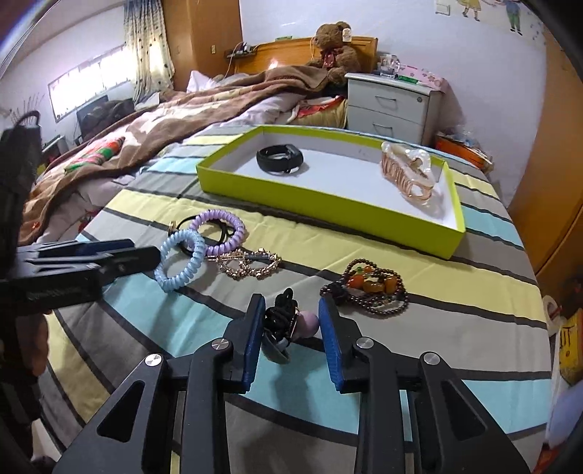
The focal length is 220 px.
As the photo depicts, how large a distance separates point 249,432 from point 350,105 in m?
1.164

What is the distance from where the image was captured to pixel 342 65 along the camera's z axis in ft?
2.841

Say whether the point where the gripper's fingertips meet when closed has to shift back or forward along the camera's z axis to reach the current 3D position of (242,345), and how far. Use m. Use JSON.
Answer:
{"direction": "back", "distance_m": 0.050}

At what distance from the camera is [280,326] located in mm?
116

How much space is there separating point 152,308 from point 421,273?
0.216 metres

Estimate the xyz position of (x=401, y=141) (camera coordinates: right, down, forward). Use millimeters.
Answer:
(204, -189, 343)

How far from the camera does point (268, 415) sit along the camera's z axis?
0.100 m

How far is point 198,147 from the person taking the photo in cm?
36.5

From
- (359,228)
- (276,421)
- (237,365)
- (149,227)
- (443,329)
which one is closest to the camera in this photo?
(237,365)

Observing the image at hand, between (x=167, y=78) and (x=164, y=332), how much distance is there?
9.571 ft

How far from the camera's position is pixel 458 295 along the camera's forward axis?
13.9 cm

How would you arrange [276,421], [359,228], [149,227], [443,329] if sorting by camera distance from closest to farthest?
1. [276,421]
2. [443,329]
3. [359,228]
4. [149,227]

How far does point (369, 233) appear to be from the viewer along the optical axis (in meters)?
0.188

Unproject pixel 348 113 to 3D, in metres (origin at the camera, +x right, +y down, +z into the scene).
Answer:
(0.286, -0.642, 0.940)

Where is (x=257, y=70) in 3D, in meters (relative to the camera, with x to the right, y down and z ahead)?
(-0.292, -1.589, 1.572)

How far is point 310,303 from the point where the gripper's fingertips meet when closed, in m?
0.024

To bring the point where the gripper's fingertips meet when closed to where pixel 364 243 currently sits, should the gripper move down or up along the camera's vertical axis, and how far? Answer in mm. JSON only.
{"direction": "up", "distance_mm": 38}

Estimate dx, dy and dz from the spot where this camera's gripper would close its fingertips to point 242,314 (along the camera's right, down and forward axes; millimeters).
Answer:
(-33, 11, 17)

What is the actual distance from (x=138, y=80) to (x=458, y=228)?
115.90 inches

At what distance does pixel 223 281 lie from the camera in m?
0.165

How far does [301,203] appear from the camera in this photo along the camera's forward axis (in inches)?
7.73

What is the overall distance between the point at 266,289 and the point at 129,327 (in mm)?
118

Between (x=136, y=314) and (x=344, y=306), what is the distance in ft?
0.530

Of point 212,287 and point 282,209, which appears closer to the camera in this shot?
point 212,287

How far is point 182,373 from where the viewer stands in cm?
6.5

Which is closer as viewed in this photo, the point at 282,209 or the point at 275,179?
the point at 282,209
